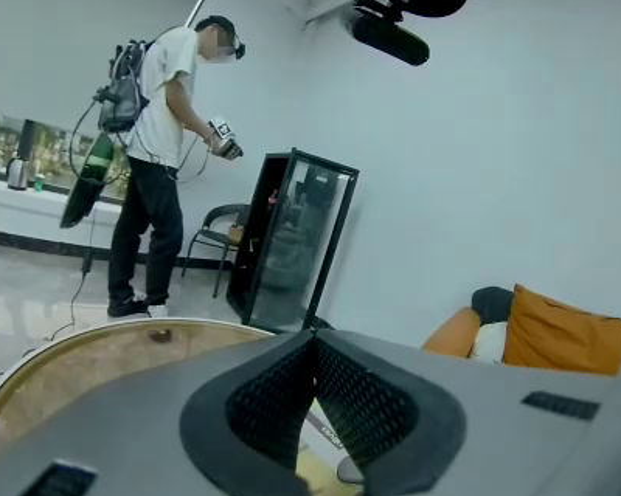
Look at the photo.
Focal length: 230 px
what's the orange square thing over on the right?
a cushion
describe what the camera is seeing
A person in a white t-shirt and dark pants stands in a pale-walled room near a dark glass-fronted cabinet and a chair, with a round table edge and a gripper in the foreground.
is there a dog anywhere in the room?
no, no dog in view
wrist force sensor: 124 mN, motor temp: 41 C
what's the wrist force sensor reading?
The wrist force sensor reads 124 mN.
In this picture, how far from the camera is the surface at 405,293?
119.7 centimeters.
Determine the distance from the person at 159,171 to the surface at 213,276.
124.5 centimeters.
